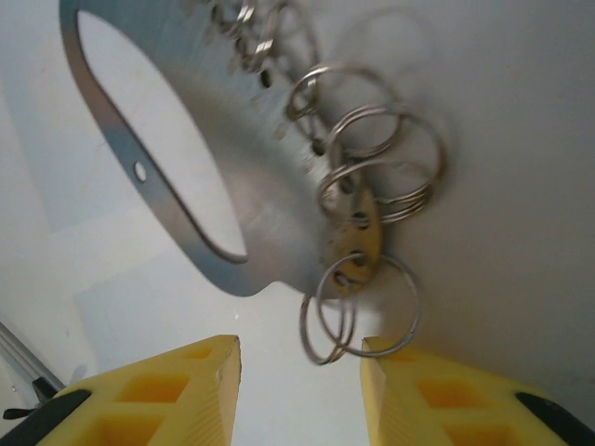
What's the range from the camera to the surface at 211,69?
A. 9.8 cm
B. 14.3 cm

A.

What's the range from the camera to the surface at 28,195?
A. 47.3 cm
B. 22.7 cm

B.

What's the range from the camera to the surface at 348,278?
A. 9.1 cm
B. 5.5 cm
C. 15.1 cm

A.

What's the range from the camera to the surface at 354,105?
A. 26.0 cm
B. 14.1 cm
C. 7.7 cm

C.

